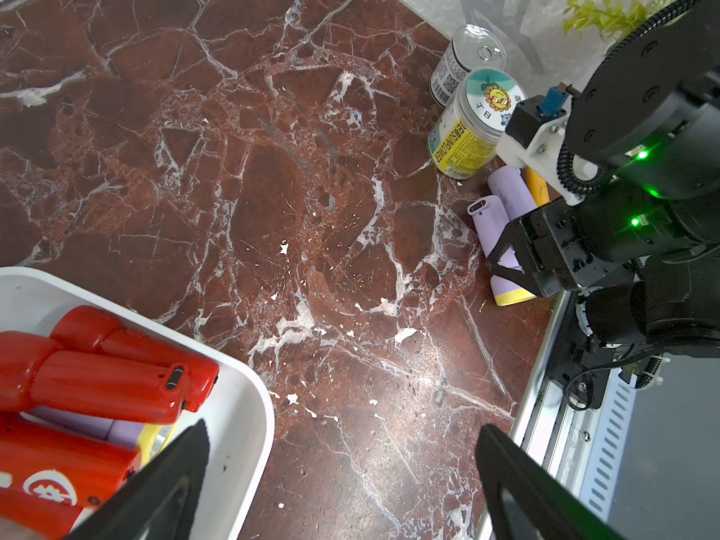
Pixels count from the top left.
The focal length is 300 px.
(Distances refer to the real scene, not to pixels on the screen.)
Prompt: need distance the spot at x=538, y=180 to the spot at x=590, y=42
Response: About 6.5 in.

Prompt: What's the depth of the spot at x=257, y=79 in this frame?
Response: About 14.3 in.

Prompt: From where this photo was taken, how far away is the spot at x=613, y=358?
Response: About 15.3 in.

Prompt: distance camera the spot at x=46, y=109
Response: About 11.3 in.

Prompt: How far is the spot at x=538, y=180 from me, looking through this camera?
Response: About 16.1 in.

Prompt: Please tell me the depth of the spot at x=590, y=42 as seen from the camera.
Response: About 15.3 in.

